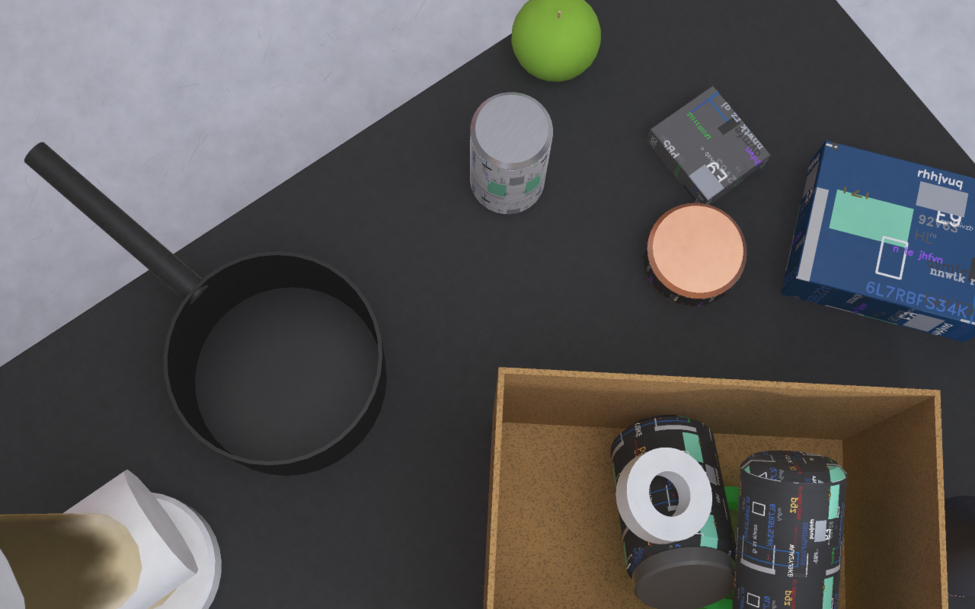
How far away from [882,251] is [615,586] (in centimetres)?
35.6

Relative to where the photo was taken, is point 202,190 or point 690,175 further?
point 202,190

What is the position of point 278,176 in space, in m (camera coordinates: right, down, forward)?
(-0.290, -0.178, 1.755)

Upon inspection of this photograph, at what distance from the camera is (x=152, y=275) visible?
3.598ft

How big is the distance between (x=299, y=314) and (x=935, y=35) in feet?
3.809

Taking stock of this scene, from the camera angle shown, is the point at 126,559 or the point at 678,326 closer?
the point at 126,559

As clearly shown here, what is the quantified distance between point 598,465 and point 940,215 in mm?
356

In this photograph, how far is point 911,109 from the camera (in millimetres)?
1145

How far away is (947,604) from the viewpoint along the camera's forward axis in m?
0.824

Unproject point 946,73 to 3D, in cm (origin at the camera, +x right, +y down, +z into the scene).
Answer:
(65.6, -33.0, 180.8)

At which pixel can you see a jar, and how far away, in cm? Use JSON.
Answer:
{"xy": [693, 557], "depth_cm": 89.3}

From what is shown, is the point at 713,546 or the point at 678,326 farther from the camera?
the point at 678,326

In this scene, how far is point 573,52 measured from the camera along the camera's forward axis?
3.567 ft

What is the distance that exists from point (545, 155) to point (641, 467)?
270mm

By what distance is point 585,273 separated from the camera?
1103 mm

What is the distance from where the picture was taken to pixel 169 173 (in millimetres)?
1754

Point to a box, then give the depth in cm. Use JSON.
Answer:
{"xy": [708, 147], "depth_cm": 110.2}

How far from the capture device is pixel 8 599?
48.7 centimetres

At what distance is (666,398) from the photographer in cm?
91.9
